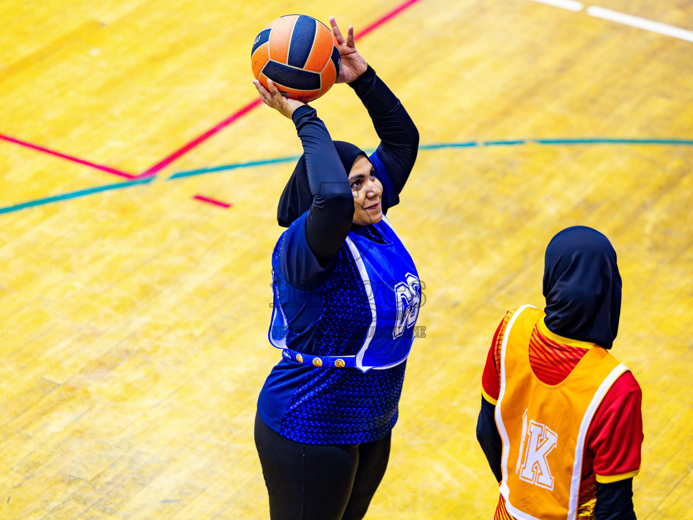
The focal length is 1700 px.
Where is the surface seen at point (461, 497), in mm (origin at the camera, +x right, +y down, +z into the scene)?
(501, 1036, 7398)

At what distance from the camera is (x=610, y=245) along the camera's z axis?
441 centimetres

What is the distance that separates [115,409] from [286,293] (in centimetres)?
329

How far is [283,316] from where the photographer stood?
5180mm

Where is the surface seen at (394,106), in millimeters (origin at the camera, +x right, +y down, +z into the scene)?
(161, -517, 5723)

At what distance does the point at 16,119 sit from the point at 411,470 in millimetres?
5872

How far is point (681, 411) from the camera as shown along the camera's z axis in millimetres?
8132

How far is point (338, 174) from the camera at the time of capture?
15.5 feet

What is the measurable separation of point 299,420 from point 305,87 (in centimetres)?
113

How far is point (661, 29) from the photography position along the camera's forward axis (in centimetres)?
1467

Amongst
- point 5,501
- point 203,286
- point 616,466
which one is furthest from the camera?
point 203,286

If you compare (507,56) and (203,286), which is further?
(507,56)

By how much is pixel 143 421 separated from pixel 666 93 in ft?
20.6

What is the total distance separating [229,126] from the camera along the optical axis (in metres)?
12.4

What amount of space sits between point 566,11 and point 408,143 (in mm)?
9683

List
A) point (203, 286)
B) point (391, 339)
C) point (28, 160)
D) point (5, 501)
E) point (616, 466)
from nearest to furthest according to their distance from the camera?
point (616, 466)
point (391, 339)
point (5, 501)
point (203, 286)
point (28, 160)

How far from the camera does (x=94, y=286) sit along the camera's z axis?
9.59 m

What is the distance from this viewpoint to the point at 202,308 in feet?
30.7

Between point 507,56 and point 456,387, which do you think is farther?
point 507,56

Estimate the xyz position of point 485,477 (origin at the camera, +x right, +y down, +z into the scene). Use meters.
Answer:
(0.62, 0.97, 7.60)

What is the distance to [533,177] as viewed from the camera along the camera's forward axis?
11.3 metres

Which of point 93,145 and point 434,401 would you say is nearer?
point 434,401

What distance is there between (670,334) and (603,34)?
5.88m
